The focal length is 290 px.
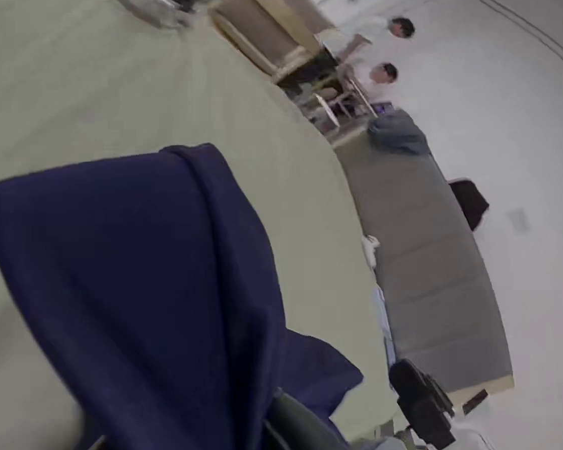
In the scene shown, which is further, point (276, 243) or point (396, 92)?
point (396, 92)

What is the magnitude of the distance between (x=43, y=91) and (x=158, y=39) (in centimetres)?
34.0

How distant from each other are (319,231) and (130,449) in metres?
0.643

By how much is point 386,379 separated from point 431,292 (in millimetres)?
321

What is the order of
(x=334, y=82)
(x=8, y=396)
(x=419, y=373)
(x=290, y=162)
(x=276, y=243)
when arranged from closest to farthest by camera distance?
(x=8, y=396), (x=419, y=373), (x=276, y=243), (x=290, y=162), (x=334, y=82)

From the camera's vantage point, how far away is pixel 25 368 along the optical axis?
121mm

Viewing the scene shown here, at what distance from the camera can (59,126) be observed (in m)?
0.220

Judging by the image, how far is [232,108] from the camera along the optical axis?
0.578 meters

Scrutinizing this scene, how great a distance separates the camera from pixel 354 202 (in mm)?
1171

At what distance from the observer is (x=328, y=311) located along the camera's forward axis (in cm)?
54.8

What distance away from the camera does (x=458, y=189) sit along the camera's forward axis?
1.946 metres

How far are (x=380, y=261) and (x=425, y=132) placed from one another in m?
2.152

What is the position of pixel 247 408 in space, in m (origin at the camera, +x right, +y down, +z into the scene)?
(-0.009, 0.057, 0.076)

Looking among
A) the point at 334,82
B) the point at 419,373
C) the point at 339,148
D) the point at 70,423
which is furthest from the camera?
the point at 334,82

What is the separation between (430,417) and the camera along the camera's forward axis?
26.3 centimetres

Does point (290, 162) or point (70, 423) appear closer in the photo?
point (70, 423)

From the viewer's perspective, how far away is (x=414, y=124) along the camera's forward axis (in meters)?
1.129

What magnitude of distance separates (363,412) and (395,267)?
0.553 meters

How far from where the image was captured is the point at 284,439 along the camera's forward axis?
0.215 feet

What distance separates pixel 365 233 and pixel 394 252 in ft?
0.477

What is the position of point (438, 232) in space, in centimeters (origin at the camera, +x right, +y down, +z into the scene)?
(55.1, 1.3, 92.3)

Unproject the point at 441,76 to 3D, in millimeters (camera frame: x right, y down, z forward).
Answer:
(1829, -1650, 2655)

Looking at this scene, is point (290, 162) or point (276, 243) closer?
point (276, 243)
